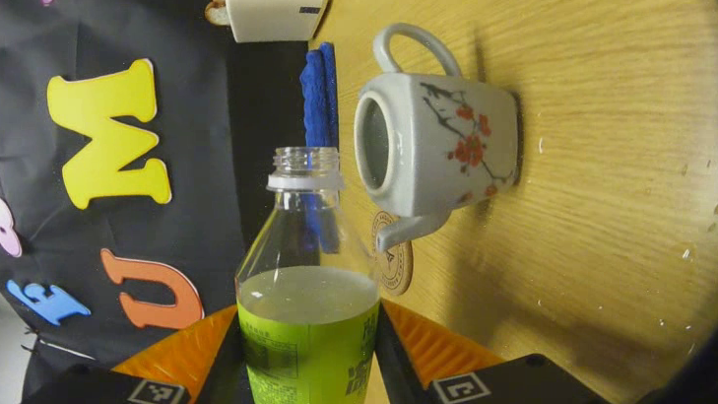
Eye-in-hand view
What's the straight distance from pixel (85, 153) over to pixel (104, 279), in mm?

~399 mm

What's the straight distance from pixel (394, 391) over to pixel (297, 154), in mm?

~100 mm

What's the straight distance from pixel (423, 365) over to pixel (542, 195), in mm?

~80 mm

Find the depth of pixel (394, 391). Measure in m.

~0.088 m

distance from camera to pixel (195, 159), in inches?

~22.2 in

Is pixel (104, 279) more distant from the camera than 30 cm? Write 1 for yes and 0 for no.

1

